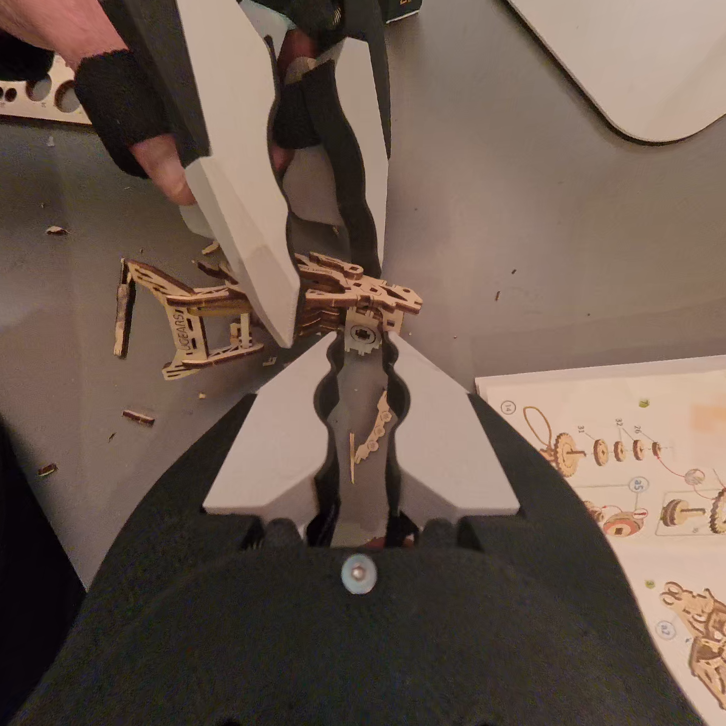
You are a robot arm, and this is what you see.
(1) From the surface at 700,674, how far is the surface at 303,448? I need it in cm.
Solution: They're about 20.6 cm apart.
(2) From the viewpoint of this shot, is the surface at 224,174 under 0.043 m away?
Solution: No
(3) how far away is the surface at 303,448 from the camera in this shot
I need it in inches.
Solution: 3.0 in, roughly.
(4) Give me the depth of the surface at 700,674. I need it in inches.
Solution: It's 5.2 in away.
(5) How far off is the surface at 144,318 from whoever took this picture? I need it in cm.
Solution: Estimated at 18.5 cm.
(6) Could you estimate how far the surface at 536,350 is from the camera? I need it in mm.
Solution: The camera is 156 mm from the surface at 536,350.
